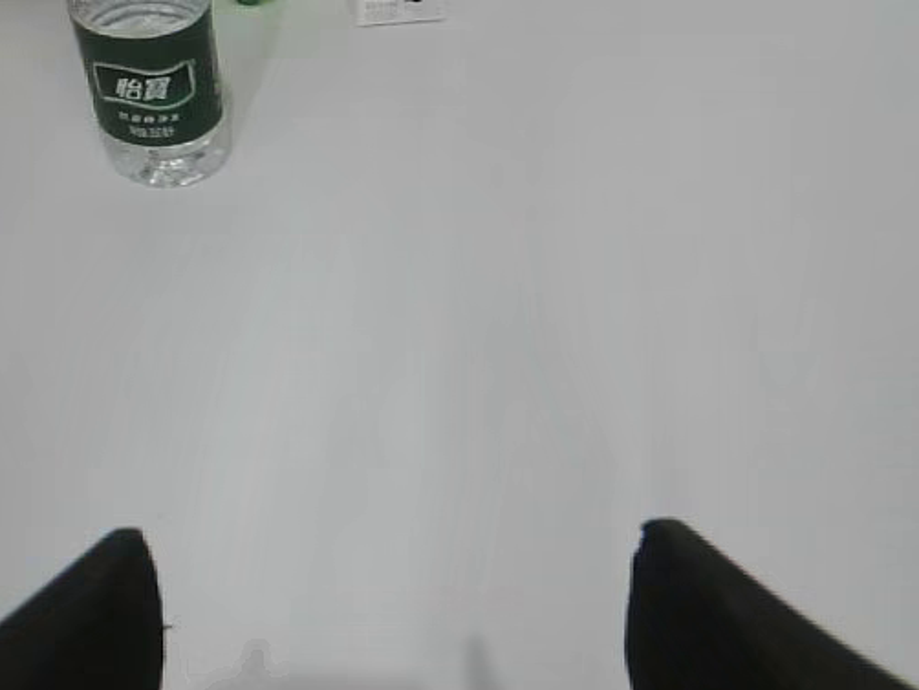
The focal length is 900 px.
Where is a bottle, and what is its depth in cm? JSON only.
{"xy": [147, 50], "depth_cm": 35.2}
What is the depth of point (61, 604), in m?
0.096
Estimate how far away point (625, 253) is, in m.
0.402
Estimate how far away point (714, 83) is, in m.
0.477
